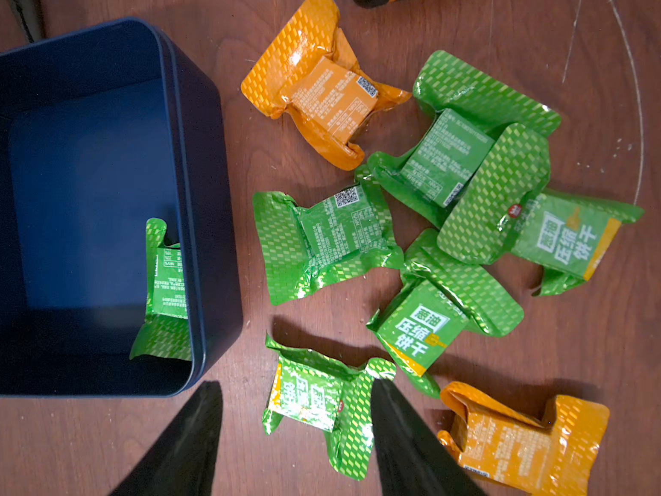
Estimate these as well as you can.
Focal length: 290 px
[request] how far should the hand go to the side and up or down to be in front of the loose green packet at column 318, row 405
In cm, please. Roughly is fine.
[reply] Right by 1cm and down by 7cm
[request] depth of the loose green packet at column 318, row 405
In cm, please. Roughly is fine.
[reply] 17cm
